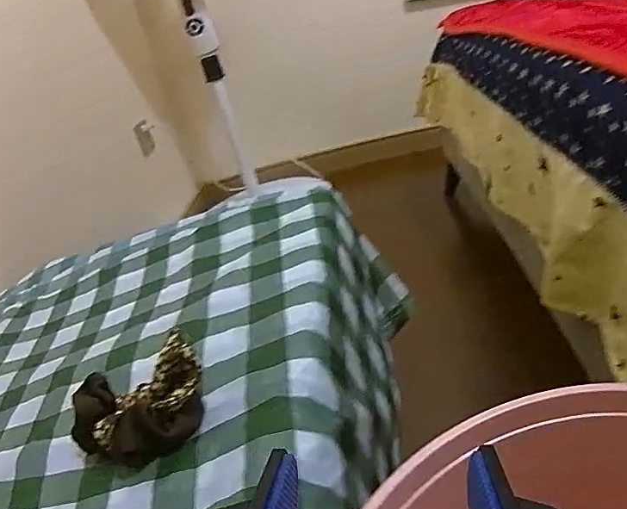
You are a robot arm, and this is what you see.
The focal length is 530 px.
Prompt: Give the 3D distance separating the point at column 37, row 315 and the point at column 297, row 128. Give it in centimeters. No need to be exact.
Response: 116 centimeters.

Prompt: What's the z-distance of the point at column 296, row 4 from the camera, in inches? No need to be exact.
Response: 55 inches.

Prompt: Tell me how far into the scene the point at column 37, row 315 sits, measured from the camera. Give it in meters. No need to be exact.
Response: 0.53 meters.

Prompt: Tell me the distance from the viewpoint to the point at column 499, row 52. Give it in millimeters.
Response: 612 millimeters.

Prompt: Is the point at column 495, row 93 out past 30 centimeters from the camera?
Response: Yes.

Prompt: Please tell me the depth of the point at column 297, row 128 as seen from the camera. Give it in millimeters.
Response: 1576 millimeters.

